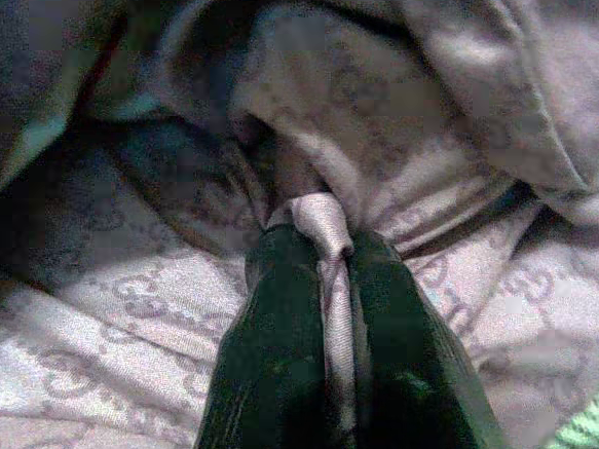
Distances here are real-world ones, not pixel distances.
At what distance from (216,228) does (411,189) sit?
0.046 meters

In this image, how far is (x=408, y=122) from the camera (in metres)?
0.082

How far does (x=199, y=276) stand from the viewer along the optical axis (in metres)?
0.097

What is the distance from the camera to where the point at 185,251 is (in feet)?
0.324

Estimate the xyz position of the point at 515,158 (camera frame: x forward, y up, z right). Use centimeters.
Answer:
(8.3, 1.3, 4.2)

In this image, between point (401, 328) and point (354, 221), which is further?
point (354, 221)

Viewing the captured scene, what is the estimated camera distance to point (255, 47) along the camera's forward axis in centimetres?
7.4

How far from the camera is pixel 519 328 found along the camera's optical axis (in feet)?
0.300

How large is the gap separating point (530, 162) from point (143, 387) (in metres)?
0.088

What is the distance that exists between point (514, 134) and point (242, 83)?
0.050 meters

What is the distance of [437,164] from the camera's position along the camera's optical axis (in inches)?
3.44

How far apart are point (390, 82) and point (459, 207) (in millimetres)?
32

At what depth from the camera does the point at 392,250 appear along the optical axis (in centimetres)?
7.6

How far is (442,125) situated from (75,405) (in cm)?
8.9

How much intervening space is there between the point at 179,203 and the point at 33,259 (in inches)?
1.37

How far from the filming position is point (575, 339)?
0.292ft

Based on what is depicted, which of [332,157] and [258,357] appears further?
[332,157]

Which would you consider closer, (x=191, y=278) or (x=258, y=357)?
(x=258, y=357)

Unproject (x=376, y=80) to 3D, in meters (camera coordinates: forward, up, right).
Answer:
(0.078, 0.026, 0.014)

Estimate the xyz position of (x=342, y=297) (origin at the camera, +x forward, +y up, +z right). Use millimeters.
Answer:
(71, -12, 7)

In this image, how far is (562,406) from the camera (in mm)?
85
